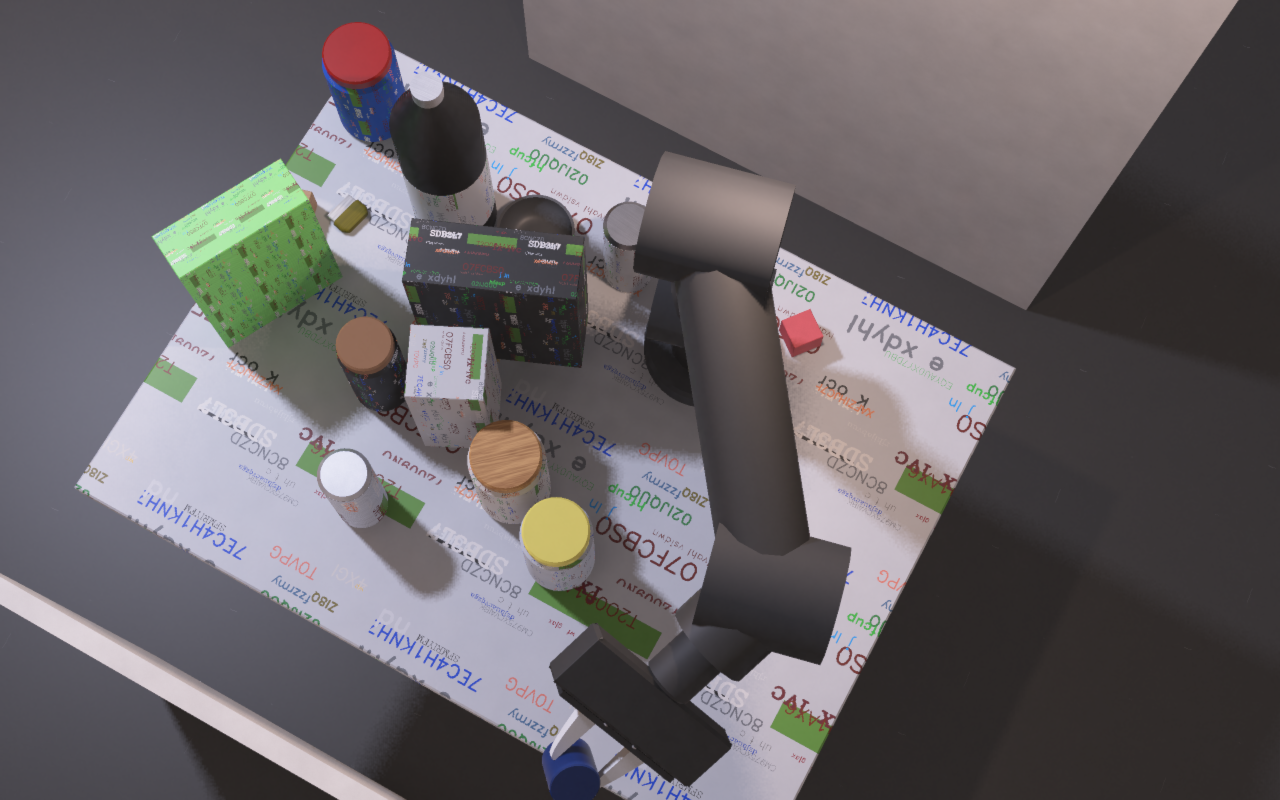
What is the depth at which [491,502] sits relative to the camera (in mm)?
1739

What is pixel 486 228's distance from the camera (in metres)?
1.680

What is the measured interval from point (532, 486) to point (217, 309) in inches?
14.66

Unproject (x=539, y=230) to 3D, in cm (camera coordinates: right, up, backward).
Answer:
(-10.9, 18.4, -191.2)

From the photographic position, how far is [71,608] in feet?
7.899

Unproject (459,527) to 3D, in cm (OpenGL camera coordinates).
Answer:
(-18.7, -13.2, -182.5)

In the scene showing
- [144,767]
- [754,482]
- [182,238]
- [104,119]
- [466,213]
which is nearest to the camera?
[754,482]

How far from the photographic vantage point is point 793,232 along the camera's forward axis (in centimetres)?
256.9

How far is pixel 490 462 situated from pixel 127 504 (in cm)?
41.3

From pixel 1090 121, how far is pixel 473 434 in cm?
78.9

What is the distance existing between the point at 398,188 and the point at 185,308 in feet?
2.364

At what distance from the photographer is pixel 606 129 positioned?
261.1 cm

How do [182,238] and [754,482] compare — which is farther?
[182,238]

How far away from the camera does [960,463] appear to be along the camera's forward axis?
72.82 inches

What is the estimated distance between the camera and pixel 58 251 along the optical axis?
8.362 feet

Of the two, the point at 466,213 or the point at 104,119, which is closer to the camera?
the point at 466,213

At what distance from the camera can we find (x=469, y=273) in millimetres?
1668
